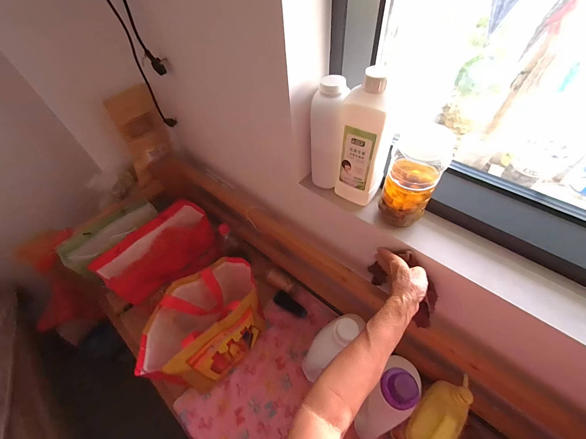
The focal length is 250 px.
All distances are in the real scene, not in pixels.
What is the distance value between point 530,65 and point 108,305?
2.72m

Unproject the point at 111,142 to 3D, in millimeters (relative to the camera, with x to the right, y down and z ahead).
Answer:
(-551, -234, 762)

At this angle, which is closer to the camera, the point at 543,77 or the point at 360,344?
the point at 360,344

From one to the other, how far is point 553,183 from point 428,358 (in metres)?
2.37

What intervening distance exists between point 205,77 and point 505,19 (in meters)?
2.16

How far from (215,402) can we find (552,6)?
8.306ft

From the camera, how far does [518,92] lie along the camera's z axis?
71.73 inches

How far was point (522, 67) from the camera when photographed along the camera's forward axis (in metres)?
1.74

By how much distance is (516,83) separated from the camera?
5.872 ft

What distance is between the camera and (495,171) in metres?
2.31

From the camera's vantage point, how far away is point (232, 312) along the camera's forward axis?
1.815ft

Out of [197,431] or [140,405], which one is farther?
[140,405]

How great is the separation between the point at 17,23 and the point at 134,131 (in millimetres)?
284

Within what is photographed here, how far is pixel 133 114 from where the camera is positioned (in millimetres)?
717

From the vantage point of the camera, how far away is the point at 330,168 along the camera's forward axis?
504 millimetres

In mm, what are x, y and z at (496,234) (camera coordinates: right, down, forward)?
(347, 26, 428)

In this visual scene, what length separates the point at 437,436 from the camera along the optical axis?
46.1 cm

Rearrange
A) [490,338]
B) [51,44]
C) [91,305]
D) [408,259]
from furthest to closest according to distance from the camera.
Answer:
[91,305] > [51,44] > [490,338] > [408,259]

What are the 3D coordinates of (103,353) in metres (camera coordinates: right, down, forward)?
(-0.774, 0.550, 1.028)

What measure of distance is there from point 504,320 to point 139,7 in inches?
38.25

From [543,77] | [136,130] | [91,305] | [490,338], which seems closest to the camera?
[490,338]

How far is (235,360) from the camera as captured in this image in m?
0.67

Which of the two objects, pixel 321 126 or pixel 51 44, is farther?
pixel 51 44
